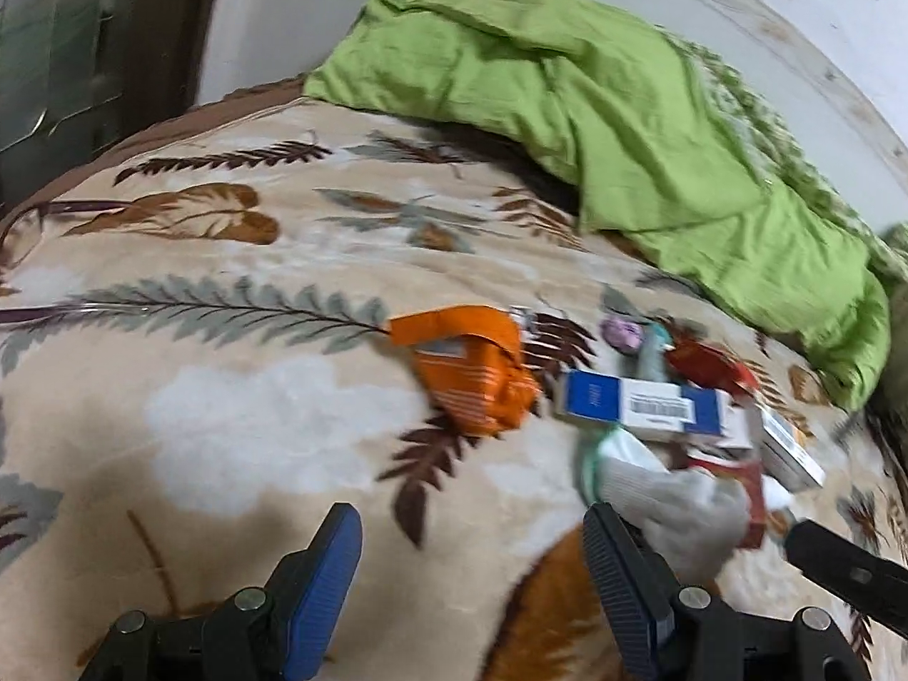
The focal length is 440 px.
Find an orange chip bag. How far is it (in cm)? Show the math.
Location: (468, 348)
Endpoints: (446, 309), (490, 435)
Size in the image = √((490 - 446)² + (435 - 309)²) = 133 px
Actual size ≈ 6.5 cm
Depth = focal length × actual size / size in the image = 440 × 6.5 / 133 = 21.5 cm
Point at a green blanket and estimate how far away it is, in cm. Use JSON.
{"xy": [679, 161], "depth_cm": 47.2}
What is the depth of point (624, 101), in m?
0.437
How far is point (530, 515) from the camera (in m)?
0.209
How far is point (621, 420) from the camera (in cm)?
25.4
